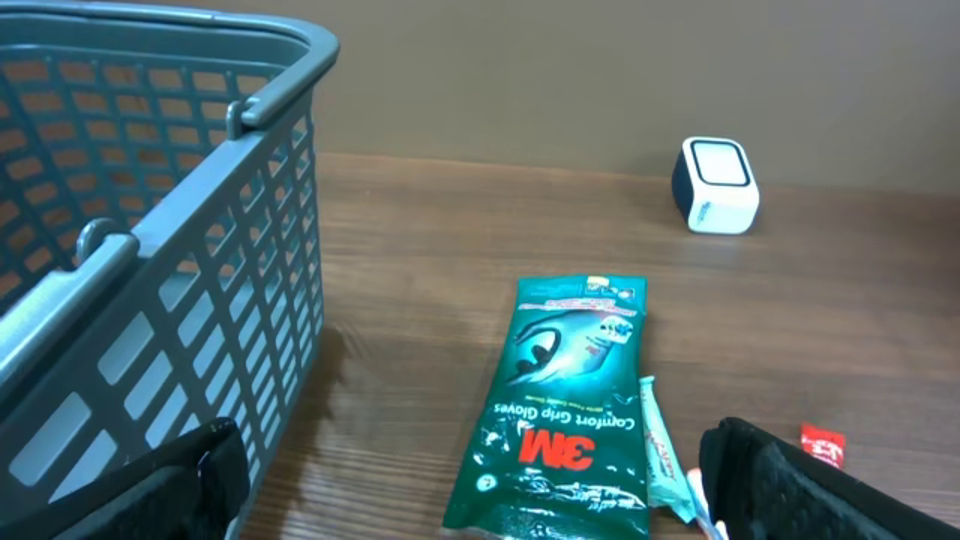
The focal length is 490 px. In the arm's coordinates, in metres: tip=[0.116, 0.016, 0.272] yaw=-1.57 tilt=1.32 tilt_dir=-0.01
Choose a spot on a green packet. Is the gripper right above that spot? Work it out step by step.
Green packet: pixel (569, 392)
Spot straight below the gripper: below the picture
Offset right in the picture: about 0.089 m
Offset up in the picture: about 0.195 m
Picture right, in the arm's axes = (cos(yaw), sin(yaw)) = (cos(-1.57), sin(-1.57)) = (0.001, -1.000)
Picture up, in the arm's axes = (-sin(yaw), cos(yaw)) = (1.000, 0.001)
Move = offset right * picture right + offset up * picture up = 0.089 * (0.001, -1.000) + 0.195 * (1.000, 0.001) = (0.195, -0.089) m
Goal = tip + move = (0.116, 0.016) + (0.195, -0.089) = (0.311, -0.073) m
Distance to move = sqrt(0.195^2 + (-0.089)^2) = 0.214 m
Lined up (within 0.02 m)? 0.214 >= 0.02, so no
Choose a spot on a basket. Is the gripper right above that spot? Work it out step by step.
Basket: pixel (287, 90)
Spot straight below the gripper: below the picture
Offset right in the picture: about -0.102 m
Offset up in the picture: about 0.204 m
Picture right, in the arm's axes = (cos(yaw), sin(yaw)) = (cos(-1.57), sin(-1.57)) = (0.001, -1.000)
Picture up, in the arm's axes = (-sin(yaw), cos(yaw)) = (1.000, 0.001)
Move = offset right * picture right + offset up * picture up = -0.102 * (0.001, -1.000) + 0.204 * (1.000, 0.001) = (0.204, 0.102) m
Goal = tip + move = (0.116, 0.016) + (0.204, 0.102) = (0.320, 0.118) m
Distance to move = sqrt(0.204^2 + 0.102^2) = 0.228 m
Lined up (within 0.02 m)? 0.228 >= 0.02, so no
